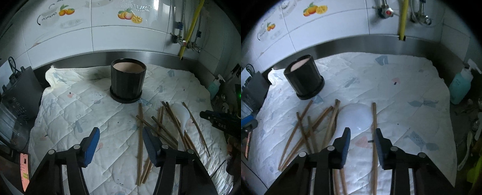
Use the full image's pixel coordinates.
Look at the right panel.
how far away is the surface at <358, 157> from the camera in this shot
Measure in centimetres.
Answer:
15.2 cm
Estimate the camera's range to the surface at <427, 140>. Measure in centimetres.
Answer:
15.1 cm
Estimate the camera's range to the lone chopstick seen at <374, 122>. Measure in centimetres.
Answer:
19.6 cm
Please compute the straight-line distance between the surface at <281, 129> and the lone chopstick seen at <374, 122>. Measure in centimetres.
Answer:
27.8 cm
